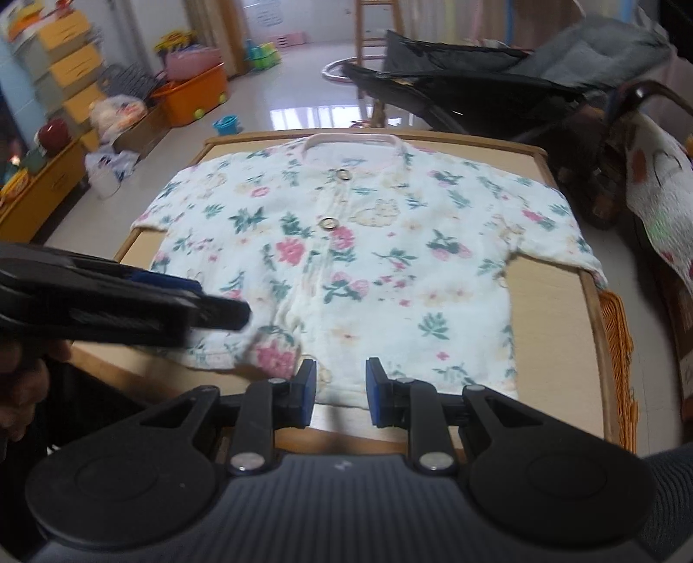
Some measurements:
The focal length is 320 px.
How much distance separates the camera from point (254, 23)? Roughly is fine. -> In this image, the depth of point (254, 23) is roughly 278 centimetres.
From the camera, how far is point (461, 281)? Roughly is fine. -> The distance between the lens and point (461, 281) is 23 centimetres.
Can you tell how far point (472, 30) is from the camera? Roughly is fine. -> Judging by eye, point (472, 30) is 87 centimetres from the camera.
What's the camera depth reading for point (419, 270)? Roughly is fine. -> The image puts point (419, 270) at a depth of 24 centimetres.
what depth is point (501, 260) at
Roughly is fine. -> Judging by eye, point (501, 260) is 23 centimetres from the camera.
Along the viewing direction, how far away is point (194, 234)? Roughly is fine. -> From the viewpoint of this photo, point (194, 234) is 30 centimetres away.
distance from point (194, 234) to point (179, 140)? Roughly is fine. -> Point (194, 234) and point (179, 140) sit about 177 centimetres from each other.
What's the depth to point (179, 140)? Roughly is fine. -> Point (179, 140) appears at a camera distance of 161 centimetres.
